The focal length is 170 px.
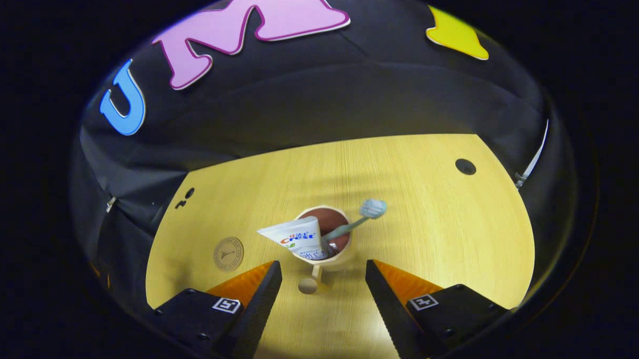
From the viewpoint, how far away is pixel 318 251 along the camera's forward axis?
0.151m

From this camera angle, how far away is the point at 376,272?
0.109 metres

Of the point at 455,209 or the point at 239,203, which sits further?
the point at 239,203

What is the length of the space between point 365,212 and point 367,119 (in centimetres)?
30.2

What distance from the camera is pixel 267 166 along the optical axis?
478 millimetres

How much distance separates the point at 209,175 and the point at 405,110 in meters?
0.668

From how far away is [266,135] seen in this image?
41.9 cm

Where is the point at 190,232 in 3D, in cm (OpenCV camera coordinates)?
(-37.6, 16.8, 36.8)

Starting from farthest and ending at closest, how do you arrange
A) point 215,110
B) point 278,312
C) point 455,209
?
point 215,110 → point 455,209 → point 278,312

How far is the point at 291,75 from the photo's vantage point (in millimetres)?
256

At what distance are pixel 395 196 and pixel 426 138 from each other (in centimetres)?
23.9

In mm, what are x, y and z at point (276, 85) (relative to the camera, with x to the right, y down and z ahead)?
(-82, -206, 277)

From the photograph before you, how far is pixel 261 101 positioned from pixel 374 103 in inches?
9.12

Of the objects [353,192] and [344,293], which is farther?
[353,192]

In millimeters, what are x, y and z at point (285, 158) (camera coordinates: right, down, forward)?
(-97, -68, 480)

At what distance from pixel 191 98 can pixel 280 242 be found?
15.48 inches

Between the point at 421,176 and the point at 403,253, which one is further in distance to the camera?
the point at 421,176

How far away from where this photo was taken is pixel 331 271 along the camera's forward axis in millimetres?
230

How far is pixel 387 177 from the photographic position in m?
0.333

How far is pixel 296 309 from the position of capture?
0.633ft

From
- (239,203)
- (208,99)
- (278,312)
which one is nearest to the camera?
(278,312)

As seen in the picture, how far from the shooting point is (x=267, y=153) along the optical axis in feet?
1.696

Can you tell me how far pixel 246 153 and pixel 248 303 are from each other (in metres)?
0.510
